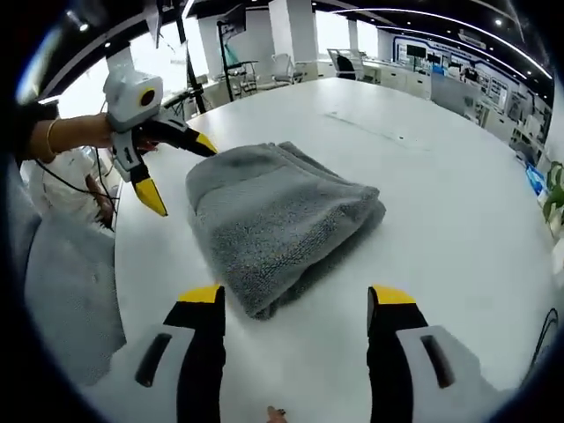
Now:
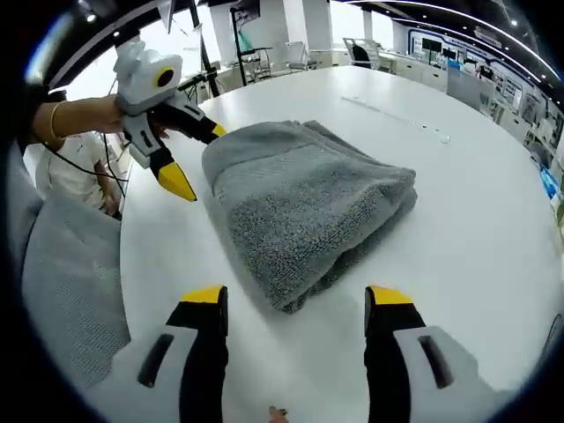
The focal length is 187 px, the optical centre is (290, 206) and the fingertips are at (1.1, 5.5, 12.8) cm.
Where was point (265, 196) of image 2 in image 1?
[239, 219]
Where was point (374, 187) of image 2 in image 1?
[336, 206]
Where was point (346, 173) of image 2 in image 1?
[314, 193]
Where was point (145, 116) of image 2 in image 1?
[130, 134]
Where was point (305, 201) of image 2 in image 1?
[273, 222]
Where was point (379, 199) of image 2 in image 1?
[340, 218]
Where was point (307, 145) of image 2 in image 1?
[280, 167]
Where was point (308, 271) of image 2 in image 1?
[273, 283]
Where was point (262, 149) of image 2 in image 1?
[238, 173]
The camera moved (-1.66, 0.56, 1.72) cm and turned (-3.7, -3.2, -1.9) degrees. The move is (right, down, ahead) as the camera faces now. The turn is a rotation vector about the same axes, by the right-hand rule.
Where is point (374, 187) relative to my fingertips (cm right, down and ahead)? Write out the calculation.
In image 1: (336, 206)
Lens distortion: too large to triangulate
Depth by eye ~ 13.4 cm
Right of the camera ~ 6.5 cm
Down from the camera ~ -1.5 cm
From the fingertips = (right, down, depth) - fingertips = (6.5, -1.5, 13.4) - (1.1, 5.5, 12.8) = (5.4, -7.0, 0.6) cm
Is that point where the fingertips would close? no
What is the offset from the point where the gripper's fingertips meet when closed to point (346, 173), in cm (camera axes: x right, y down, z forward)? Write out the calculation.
In image 1: (314, 193)
Lens distortion: too large to triangulate
Depth by eye ~ 16.3 cm
Right of the camera ~ 5.1 cm
Down from the camera ~ -3.0 cm
From the fingertips = (right, down, depth) - fingertips = (5.1, -3.0, 16.3) - (1.1, 5.5, 12.8) = (4.0, -8.5, 3.5) cm
Is that point where the fingertips would close? no
